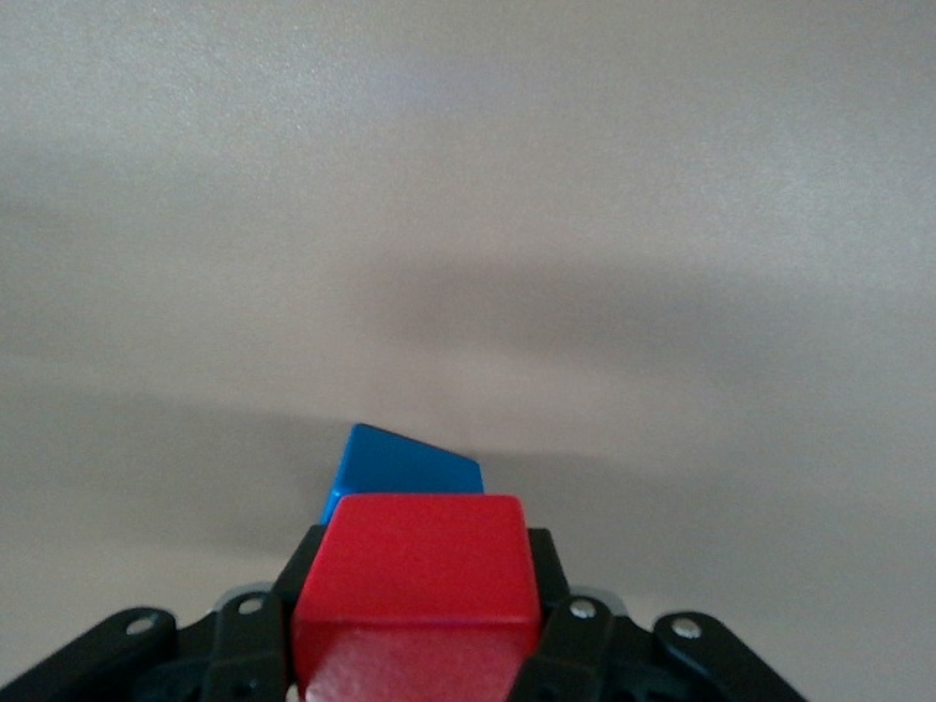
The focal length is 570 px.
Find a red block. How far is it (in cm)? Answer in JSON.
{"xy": [417, 610], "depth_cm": 11.5}
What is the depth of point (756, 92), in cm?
18.6
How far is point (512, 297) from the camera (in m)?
0.199
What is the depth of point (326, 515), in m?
0.170
